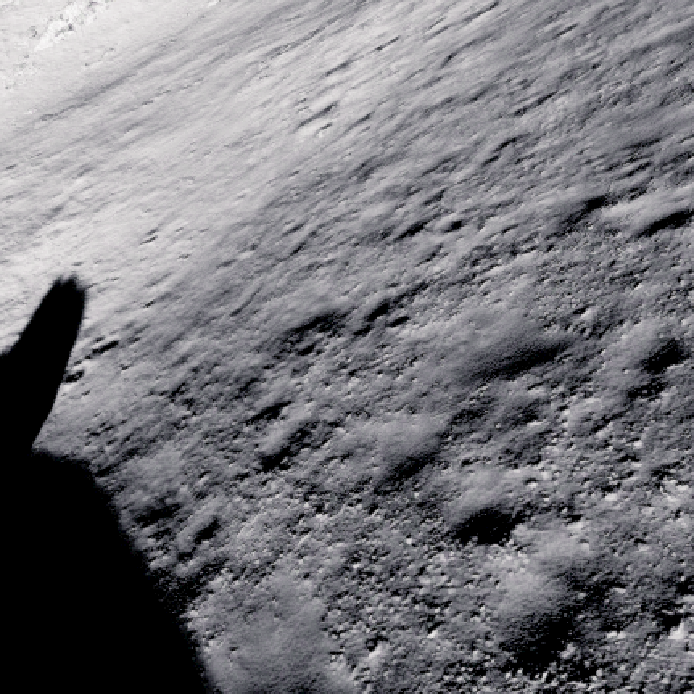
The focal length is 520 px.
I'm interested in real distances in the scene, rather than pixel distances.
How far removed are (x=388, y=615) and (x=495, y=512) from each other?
4.55ft

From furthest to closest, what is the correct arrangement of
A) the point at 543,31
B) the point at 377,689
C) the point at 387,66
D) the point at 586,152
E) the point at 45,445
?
the point at 387,66 → the point at 45,445 → the point at 543,31 → the point at 586,152 → the point at 377,689

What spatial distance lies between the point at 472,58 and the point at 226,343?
378 inches

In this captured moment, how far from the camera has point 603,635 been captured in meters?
4.19

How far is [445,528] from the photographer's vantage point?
5.45m

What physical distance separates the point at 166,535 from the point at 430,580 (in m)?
4.43

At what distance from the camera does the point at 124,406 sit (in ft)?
38.2

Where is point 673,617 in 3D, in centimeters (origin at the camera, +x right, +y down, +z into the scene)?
(223, 184, 403)

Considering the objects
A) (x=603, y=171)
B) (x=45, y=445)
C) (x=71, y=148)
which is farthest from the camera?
(x=71, y=148)

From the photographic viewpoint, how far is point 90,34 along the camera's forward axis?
46776 millimetres

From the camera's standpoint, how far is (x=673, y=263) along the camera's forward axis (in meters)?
5.94

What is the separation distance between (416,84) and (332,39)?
952cm

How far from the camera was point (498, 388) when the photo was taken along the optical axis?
621 cm

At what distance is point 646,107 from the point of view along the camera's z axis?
313 inches

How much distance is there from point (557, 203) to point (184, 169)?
56.4ft

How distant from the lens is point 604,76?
915 cm

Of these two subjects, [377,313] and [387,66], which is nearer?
[377,313]

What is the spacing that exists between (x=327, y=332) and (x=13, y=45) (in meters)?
61.4

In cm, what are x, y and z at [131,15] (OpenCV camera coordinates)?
(-2158, -3324, 4655)

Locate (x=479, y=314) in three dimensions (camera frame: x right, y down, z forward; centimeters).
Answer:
(177, -48, 720)

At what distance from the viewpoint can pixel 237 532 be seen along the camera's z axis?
7.09 metres

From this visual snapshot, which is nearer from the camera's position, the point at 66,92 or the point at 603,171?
the point at 603,171

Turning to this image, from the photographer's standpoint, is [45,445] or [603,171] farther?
[45,445]
